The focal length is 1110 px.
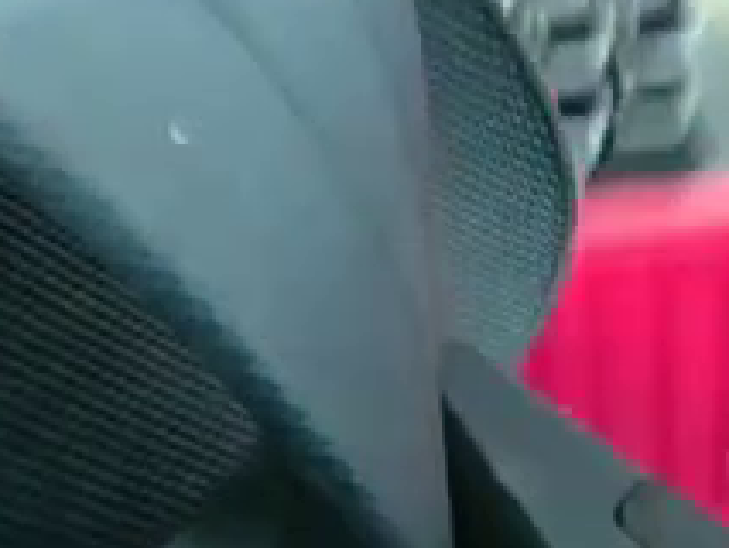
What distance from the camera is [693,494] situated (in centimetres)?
57.9

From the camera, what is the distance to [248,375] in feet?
0.214

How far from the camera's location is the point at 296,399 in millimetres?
67

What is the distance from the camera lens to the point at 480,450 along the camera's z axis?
80 mm

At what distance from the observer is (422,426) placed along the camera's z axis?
8.4 cm

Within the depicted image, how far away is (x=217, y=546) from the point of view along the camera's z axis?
65 millimetres

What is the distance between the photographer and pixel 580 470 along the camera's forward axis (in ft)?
0.251

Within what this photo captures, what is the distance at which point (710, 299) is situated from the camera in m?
0.531

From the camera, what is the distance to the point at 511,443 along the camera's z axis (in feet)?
0.265

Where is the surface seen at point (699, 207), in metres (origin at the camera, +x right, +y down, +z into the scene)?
(0.156, -0.032, 0.527)
